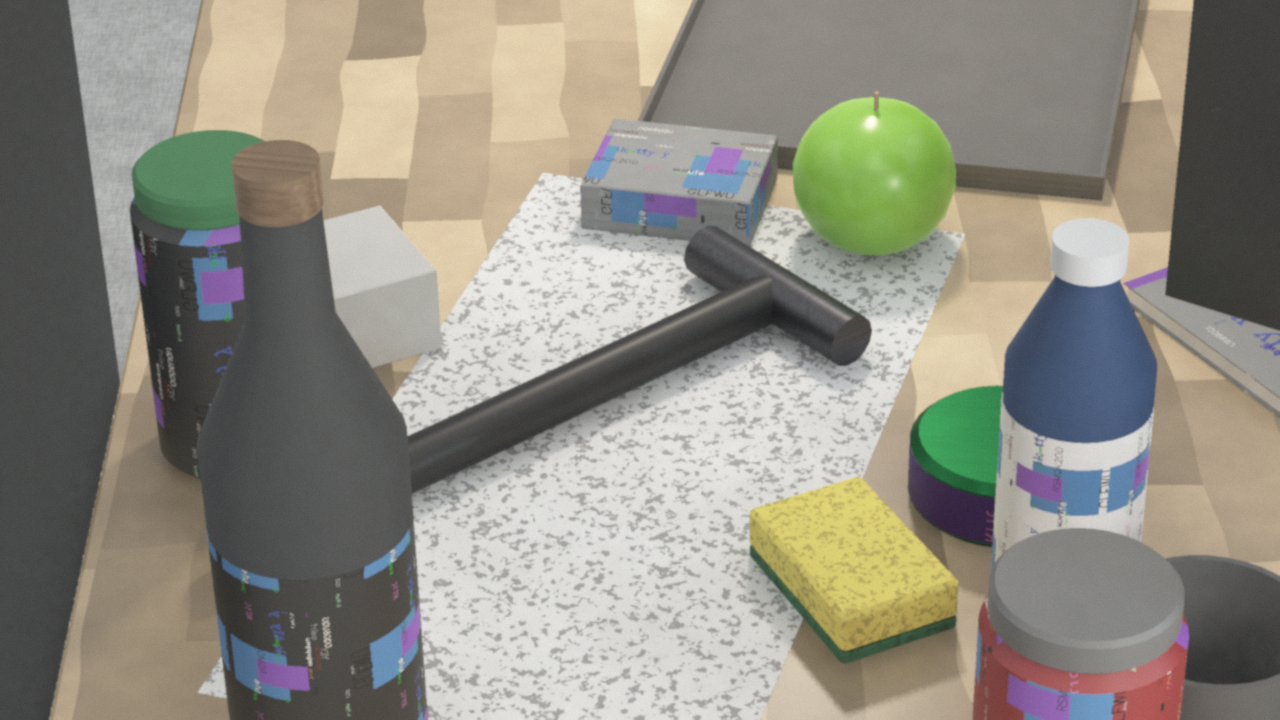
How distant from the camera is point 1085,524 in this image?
1.224 meters

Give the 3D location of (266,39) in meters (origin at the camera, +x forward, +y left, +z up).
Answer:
(1.746, 0.217, 0.186)

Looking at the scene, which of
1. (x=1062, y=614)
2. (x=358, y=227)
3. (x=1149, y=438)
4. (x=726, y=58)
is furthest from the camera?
(x=726, y=58)

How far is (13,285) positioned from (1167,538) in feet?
4.392

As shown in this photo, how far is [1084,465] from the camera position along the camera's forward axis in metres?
1.208

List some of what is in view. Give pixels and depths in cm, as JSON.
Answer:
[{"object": "sponge", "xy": [853, 569], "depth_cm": 127.9}, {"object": "box", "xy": [678, 180], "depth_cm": 155.0}]

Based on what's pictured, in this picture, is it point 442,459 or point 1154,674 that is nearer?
point 1154,674

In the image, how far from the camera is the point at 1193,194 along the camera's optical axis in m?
1.300

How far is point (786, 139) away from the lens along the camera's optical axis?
5.358 ft

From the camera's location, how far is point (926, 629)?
1278 mm

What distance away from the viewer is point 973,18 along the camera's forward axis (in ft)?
5.732

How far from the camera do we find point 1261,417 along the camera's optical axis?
4.637 feet

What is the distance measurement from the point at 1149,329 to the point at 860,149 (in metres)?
0.167

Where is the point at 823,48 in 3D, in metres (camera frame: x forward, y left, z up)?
(1.719, -0.105, 0.178)

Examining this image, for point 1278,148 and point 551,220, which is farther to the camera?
point 551,220

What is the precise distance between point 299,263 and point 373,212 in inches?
18.18

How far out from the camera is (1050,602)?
3.512ft

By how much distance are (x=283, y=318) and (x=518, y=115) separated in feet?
2.093
